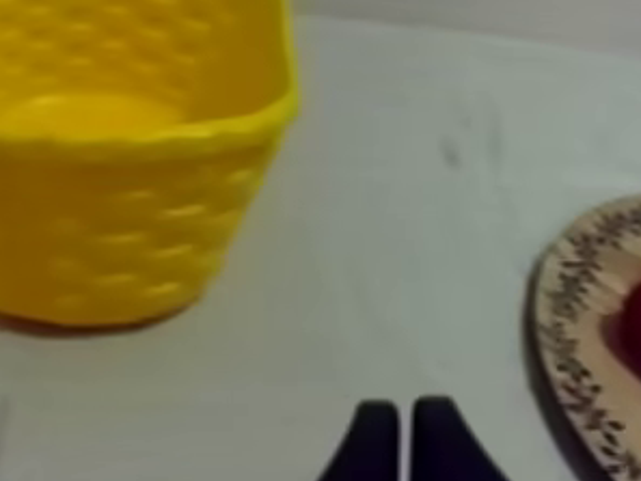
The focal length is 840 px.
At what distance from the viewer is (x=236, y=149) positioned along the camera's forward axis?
330 millimetres

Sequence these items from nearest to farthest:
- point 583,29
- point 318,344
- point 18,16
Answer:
point 318,344, point 18,16, point 583,29

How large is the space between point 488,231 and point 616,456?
6.87 inches

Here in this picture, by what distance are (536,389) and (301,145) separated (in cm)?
22.2

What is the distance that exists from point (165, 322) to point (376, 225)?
0.466 feet

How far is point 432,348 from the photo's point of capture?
405 millimetres

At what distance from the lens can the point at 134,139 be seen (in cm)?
30.6

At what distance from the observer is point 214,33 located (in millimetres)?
495

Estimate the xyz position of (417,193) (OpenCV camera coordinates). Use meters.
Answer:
(0.059, -0.029, 0.505)

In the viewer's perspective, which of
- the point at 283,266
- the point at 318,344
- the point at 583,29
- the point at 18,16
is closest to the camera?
the point at 318,344

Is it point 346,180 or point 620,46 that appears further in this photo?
point 620,46

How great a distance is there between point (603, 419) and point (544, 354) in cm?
4.5

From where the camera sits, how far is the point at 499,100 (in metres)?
0.618

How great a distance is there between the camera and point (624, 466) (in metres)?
0.344

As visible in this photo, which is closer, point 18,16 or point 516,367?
point 516,367

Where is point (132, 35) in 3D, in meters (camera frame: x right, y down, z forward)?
(-0.119, -0.128, 0.506)

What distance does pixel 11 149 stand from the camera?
296 mm

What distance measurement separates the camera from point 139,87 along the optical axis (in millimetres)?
522

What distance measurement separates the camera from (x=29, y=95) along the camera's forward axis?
504 mm

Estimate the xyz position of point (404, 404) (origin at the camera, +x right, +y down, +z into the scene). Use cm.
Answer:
(3.8, 7.5, 37.4)

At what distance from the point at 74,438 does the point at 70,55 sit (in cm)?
27.1

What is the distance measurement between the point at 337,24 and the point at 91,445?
1.466ft

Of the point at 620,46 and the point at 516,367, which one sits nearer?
the point at 516,367
